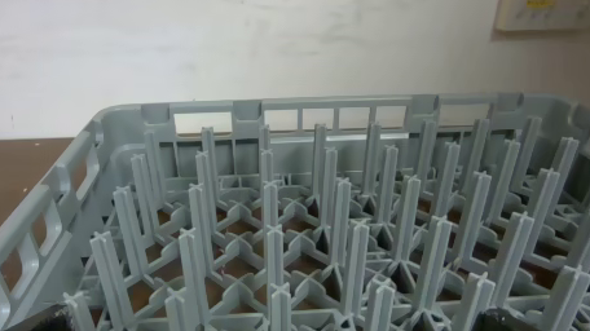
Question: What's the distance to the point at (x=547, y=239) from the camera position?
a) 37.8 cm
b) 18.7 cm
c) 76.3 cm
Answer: a

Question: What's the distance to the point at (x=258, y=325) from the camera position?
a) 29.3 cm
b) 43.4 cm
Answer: a

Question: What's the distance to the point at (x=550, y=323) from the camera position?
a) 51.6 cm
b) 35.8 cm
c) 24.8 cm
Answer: c

